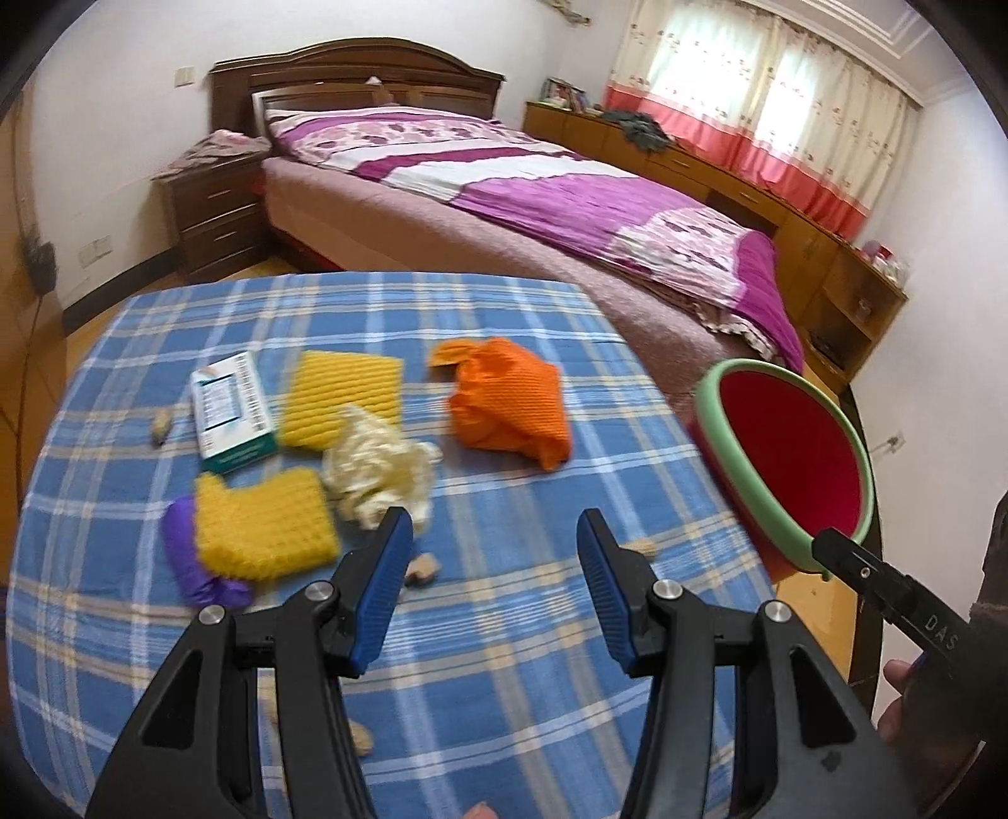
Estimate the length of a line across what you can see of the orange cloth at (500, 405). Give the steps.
Real size ≈ 6.9 cm
Opposite edges: (487, 449), (518, 346)
Apparent size = sqrt((518 - 487)^2 + (449 - 346)^2) = 108 px
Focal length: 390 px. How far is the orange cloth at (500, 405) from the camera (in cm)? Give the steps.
Distance = focal length * real size / apparent size = 390 * 6.9 / 108 = 24.9 cm
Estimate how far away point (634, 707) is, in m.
0.15
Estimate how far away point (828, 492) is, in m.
0.33
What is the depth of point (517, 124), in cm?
267.1
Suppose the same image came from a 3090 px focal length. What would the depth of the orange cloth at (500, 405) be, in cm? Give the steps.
Distance = focal length * real size / apparent size = 3090 * 6.9 / 108 = 197.4 cm
